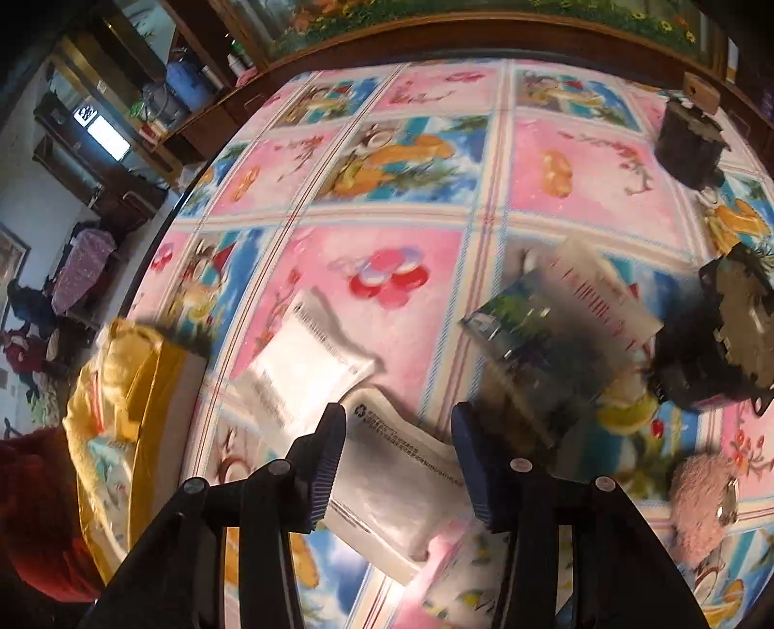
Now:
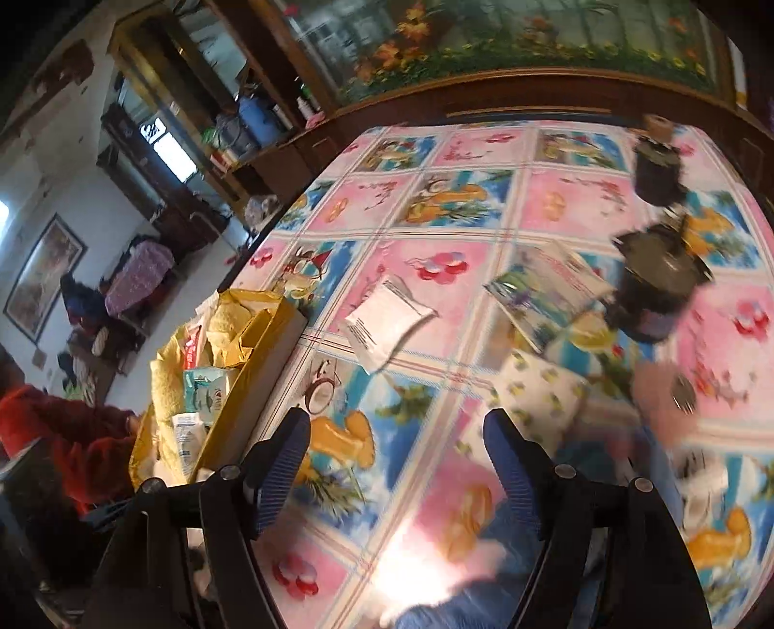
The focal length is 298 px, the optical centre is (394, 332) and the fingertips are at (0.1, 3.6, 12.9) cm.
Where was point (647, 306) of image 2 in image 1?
[724, 392]
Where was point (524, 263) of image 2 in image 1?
[525, 278]
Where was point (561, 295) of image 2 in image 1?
[592, 346]
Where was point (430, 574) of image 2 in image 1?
out of view
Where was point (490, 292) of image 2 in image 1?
[469, 332]
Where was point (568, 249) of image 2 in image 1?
[592, 252]
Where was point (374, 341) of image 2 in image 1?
[288, 414]
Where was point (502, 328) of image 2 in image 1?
[492, 402]
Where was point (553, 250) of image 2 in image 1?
[572, 255]
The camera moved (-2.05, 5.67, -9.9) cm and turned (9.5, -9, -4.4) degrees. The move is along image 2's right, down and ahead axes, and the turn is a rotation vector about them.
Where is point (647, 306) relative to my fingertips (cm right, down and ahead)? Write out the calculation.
Match in image 1: (724, 392)
Lens distortion: too large to triangulate
Estimated depth ~ 13.2 cm
Right of the camera ~ 15.4 cm
Down from the camera ~ -1.6 cm
Offset = (right, down, depth) - fingertips = (15.4, -1.6, 13.2) - (0.1, 3.6, 12.9) = (15.3, -5.2, 0.3) cm
Between the fingers? no
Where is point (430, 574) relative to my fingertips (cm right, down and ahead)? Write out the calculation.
Match in image 1: out of view, so can't triangulate
Estimated depth ~ 13.7 cm
Right of the camera ~ 2.2 cm
Down from the camera ~ 14.8 cm
Offset = (right, down, depth) - fingertips = (2.2, 14.8, 13.7) - (0.1, 3.6, 12.9) = (2.1, 11.2, 0.8) cm
Between the fingers? no
